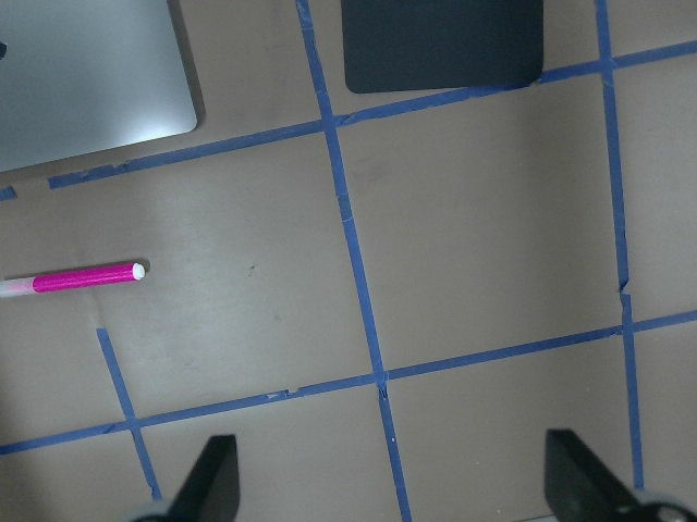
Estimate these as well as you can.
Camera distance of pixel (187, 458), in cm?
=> Depth: 50.2 cm.
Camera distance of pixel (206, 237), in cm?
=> Depth: 45.2 cm.
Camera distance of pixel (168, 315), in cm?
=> Depth: 46.8 cm.
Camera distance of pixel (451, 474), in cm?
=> Depth: 51.2 cm.
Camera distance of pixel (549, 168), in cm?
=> Depth: 44.3 cm.
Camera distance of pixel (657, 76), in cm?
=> Depth: 42.6 cm.
